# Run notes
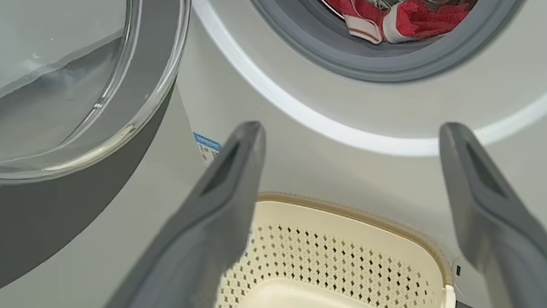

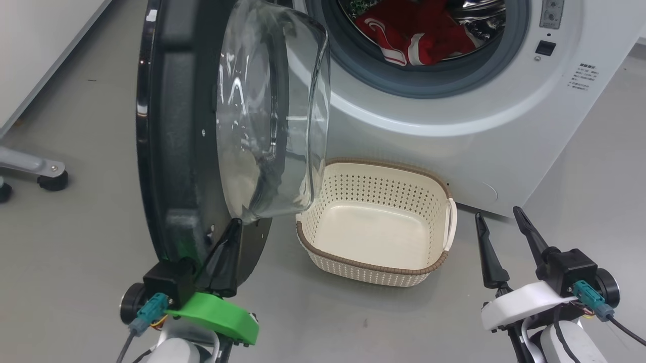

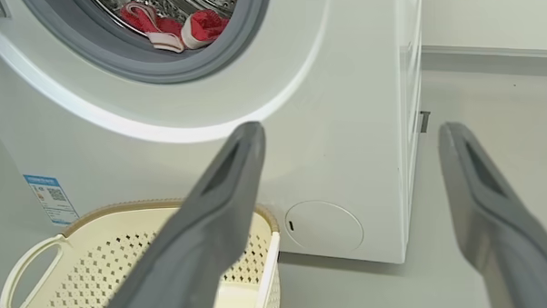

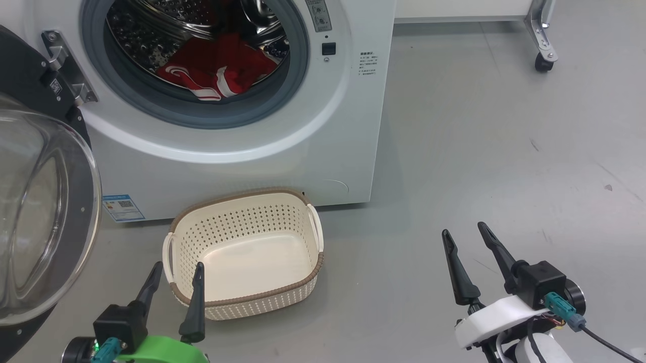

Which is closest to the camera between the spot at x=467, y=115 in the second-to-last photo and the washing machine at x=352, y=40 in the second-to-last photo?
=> The washing machine at x=352, y=40 in the second-to-last photo is nearer the lens.
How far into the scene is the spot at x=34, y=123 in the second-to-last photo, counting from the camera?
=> Roughly 63.9cm from the viewpoint.
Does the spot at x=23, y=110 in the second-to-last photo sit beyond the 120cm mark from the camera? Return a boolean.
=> False
